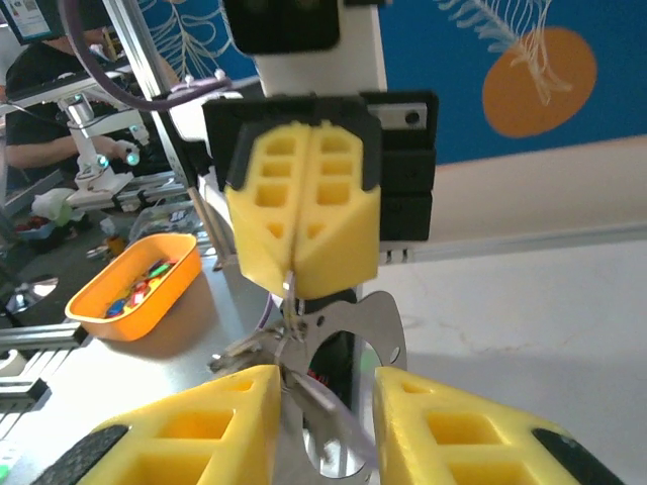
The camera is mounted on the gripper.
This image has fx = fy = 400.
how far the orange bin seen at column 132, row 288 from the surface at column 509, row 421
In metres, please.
Approx. 0.834 metres.
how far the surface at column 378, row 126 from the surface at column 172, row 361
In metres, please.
Approx. 0.591 metres.
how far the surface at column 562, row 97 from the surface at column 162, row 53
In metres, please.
Approx. 0.644 metres.
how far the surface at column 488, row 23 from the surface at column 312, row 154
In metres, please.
Approx. 0.566 metres.
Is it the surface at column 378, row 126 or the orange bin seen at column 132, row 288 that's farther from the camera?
The orange bin seen at column 132, row 288.
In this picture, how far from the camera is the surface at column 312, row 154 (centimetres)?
Approx. 13.7 centimetres.
